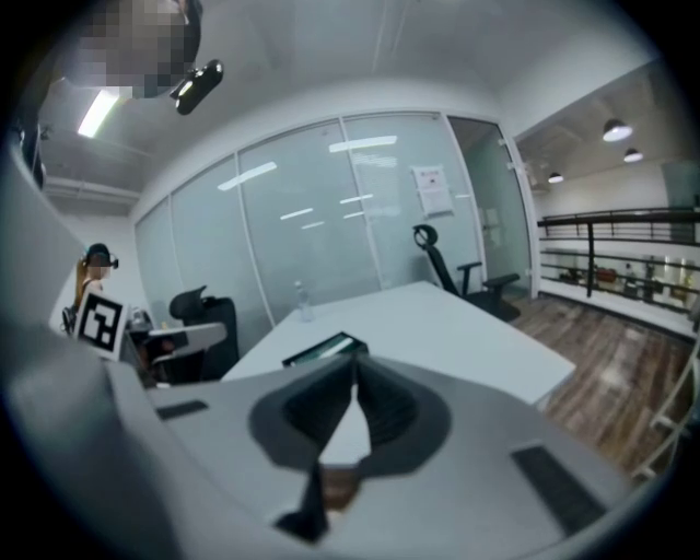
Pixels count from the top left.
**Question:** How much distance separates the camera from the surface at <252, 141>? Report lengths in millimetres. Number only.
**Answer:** 1210

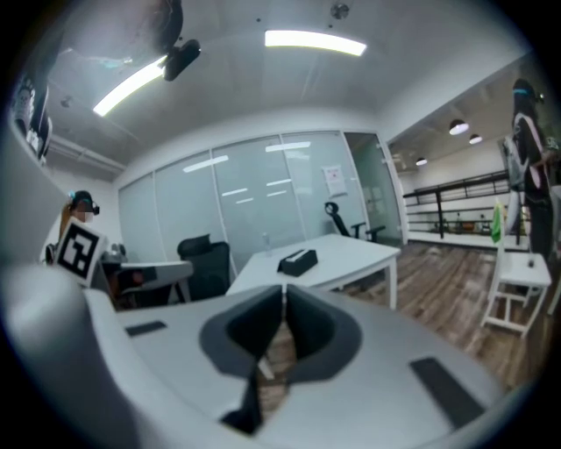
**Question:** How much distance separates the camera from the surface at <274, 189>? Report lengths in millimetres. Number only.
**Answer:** 1818

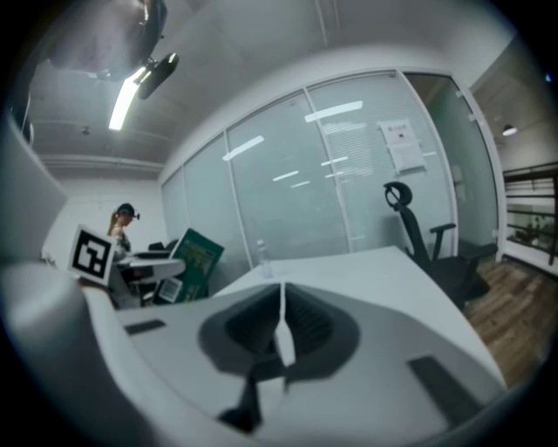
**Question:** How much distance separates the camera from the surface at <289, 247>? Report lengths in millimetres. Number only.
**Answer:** 1265

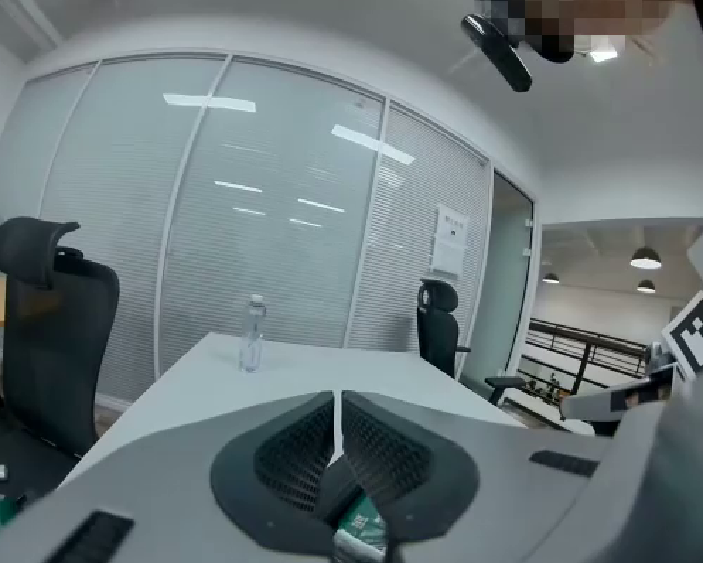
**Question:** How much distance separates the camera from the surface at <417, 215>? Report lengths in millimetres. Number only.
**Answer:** 1376

